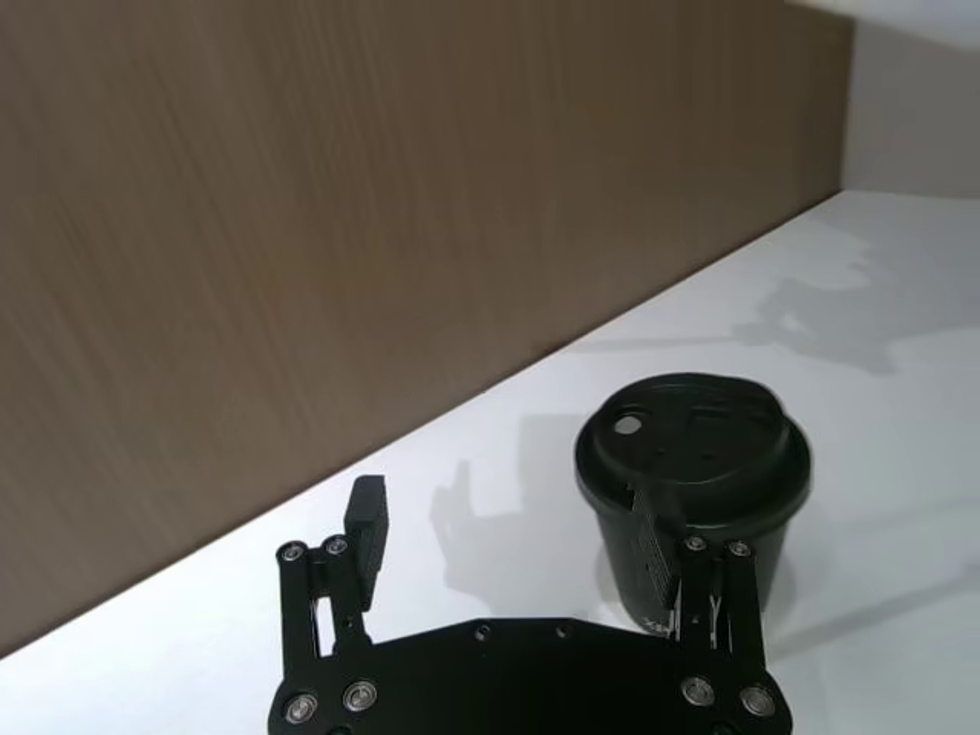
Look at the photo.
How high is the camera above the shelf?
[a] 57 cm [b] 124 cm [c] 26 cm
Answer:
c
